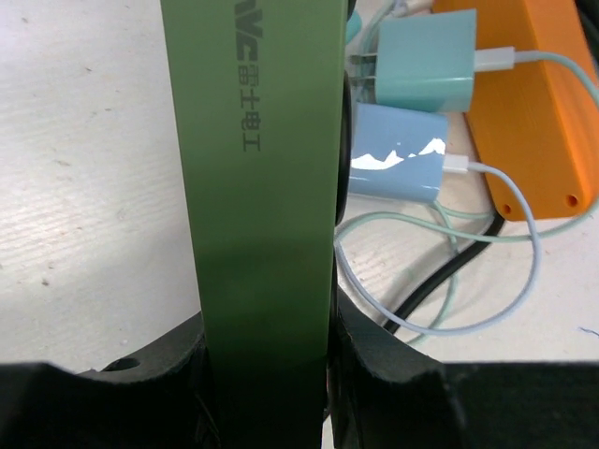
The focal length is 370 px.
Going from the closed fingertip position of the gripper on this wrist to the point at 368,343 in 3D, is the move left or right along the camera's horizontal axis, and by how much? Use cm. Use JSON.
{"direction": "right", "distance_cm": 2.3}

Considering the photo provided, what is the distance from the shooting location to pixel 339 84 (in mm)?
61

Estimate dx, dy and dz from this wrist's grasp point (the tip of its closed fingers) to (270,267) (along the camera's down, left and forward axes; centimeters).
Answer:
(-1.6, -0.1, -7.4)

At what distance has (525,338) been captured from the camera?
0.227m

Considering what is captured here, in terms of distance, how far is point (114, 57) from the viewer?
155 millimetres

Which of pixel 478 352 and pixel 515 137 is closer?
pixel 515 137

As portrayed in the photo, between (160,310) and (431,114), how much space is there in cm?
15.1

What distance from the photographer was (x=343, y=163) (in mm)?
89

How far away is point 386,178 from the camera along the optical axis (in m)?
0.164

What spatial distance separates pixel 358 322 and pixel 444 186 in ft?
0.446

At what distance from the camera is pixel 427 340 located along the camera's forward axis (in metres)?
0.204

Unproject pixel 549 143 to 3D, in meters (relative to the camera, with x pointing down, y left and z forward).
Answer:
(-0.040, -0.117, 0.173)

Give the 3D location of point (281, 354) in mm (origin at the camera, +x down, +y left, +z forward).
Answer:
(30, 6, 85)

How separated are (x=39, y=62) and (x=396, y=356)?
0.173 meters

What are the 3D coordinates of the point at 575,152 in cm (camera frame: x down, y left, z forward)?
(-3.5, -12.6, 16.8)

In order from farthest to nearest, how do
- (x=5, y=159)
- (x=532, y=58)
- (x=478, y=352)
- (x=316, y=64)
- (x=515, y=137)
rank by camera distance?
(x=478, y=352) > (x=515, y=137) > (x=532, y=58) > (x=5, y=159) > (x=316, y=64)

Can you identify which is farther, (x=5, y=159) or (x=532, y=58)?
(x=532, y=58)

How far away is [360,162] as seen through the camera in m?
0.163

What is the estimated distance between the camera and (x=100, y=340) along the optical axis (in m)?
0.152

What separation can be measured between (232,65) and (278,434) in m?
0.090

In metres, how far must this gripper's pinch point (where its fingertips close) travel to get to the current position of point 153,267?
0.060

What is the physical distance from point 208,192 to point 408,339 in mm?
168

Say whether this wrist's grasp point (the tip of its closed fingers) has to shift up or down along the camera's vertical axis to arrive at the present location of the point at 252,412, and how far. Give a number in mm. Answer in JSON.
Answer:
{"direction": "down", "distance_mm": 23}

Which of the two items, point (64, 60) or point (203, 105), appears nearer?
point (203, 105)

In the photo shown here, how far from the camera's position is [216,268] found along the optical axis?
0.074m

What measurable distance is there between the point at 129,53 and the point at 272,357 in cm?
14.5

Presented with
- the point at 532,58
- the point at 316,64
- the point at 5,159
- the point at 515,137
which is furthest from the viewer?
the point at 515,137
